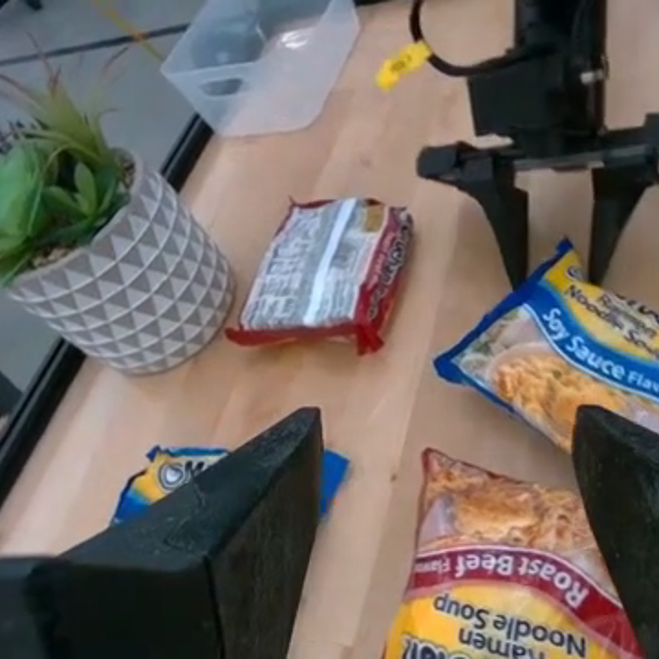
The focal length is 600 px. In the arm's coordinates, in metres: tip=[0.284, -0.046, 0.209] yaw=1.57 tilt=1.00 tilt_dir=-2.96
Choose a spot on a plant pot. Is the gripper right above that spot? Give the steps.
Plant pot: pixel (132, 299)
Spot straight below the gripper: (543, 613)
Error right in the picture: about -0.241 m
Error up in the picture: about 0.202 m
Picture right, in the arm's axes = (cos(yaw), sin(yaw)) = (cos(1.57), sin(1.57)) = (0.001, 1.000)
Picture up, in the arm's axes = (-sin(yaw), cos(yaw)) = (-1.000, 0.001)
Move = error right * picture right + error up * picture up = -0.241 * (0.001, 1.000) + 0.202 * (-1.000, 0.001) = (-0.202, -0.241) m
New position = tip + move = (0.284, -0.046) + (-0.202, -0.241) = (0.082, -0.287) m
Length of the move = sqrt((-0.202)^2 + (-0.241)^2) = 0.314 m
Lined up (within 0.02 m)? 0.314 >= 0.02, so no
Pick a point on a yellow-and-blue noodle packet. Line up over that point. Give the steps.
Yellow-and-blue noodle packet: pixel (572, 346)
Spot straight below the gripper: (543, 613)
Error right in the picture: about 0.032 m
Error up in the picture: about 0.131 m
Picture right, in the arm's axes = (cos(yaw), sin(yaw)) = (cos(1.57), sin(1.57)) = (0.001, 1.000)
Picture up, in the arm's axes = (-sin(yaw), cos(yaw)) = (-1.000, 0.001)
Move = error right * picture right + error up * picture up = 0.032 * (0.001, 1.000) + 0.131 * (-1.000, 0.001) = (-0.131, 0.032) m
New position = tip + move = (0.284, -0.046) + (-0.131, 0.032) = (0.153, -0.014) m
Length of the move = sqrt((-0.131)^2 + 0.032^2) = 0.135 m
Lined up before the move (within 0.02 m)? 0.135 >= 0.02, so no
